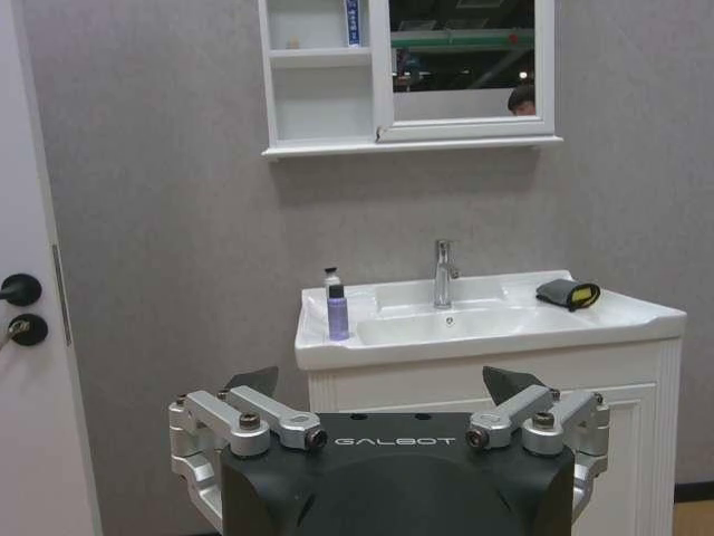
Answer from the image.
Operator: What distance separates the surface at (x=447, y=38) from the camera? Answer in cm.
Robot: 113.8
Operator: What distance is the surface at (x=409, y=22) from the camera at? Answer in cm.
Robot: 112.0
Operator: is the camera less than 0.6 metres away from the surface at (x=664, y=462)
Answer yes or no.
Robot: No.
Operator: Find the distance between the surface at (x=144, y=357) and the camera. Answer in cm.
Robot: 128.6
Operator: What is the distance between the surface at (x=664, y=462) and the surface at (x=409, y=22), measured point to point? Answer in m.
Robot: 1.198
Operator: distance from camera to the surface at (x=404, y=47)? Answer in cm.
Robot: 112.9
